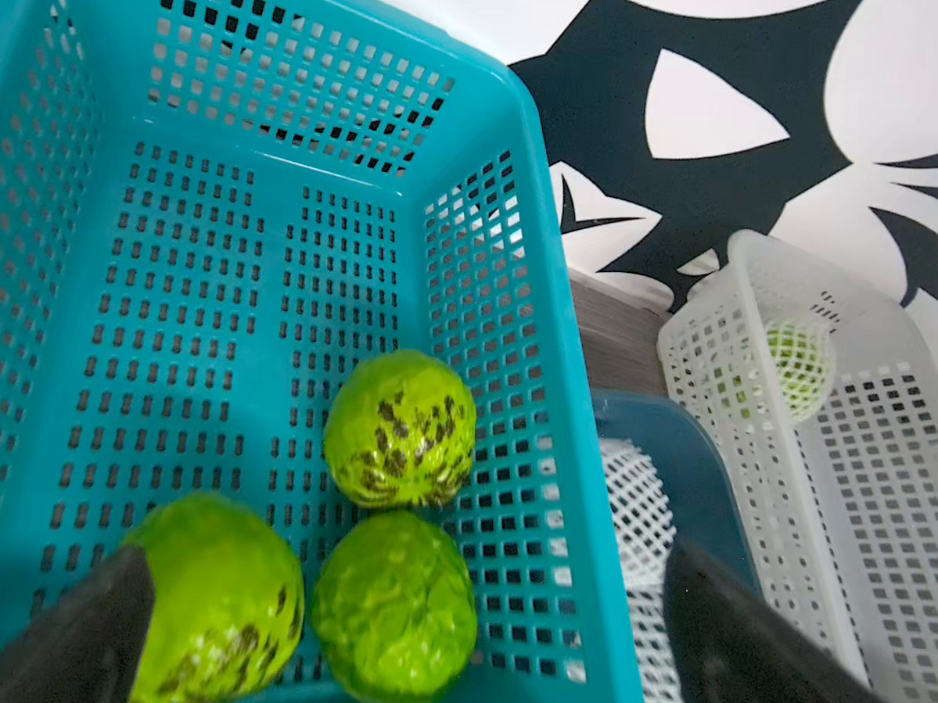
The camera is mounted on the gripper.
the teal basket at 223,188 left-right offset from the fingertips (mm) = left 103
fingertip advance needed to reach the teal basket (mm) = 241
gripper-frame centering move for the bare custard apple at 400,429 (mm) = right 2, then down 72
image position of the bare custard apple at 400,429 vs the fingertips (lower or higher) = higher
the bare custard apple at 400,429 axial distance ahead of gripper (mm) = 117
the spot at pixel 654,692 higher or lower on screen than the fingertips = lower
